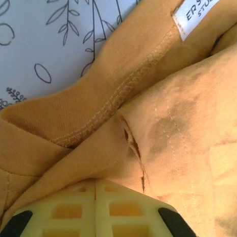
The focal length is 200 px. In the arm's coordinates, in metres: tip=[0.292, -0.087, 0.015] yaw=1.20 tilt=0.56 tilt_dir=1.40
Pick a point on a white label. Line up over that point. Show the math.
White label: pixel (196, 10)
Spot straight below the gripper: (94, 187)
Offset right in the image ~ 0.051 m
Offset up in the image ~ 0.077 m
Image right, in the arm's axes = (cos(yaw), sin(yaw)) = (cos(1.20), sin(1.20)) = (0.362, 0.932)
Image up, in the arm's axes = (-sin(yaw), cos(yaw)) = (-0.932, 0.362)
Move = offset right * image right + offset up * image up = 0.051 * (0.362, 0.932) + 0.077 * (-0.932, 0.362) = (-0.053, 0.075) m
Target = tip + move = (0.292, -0.087) + (-0.053, 0.075) = (0.239, -0.012) m
Length of the move = sqrt((-0.053)**2 + 0.075**2) = 0.092 m
Lined up before the move (within 0.02 m)? 0.092 >= 0.02, so no
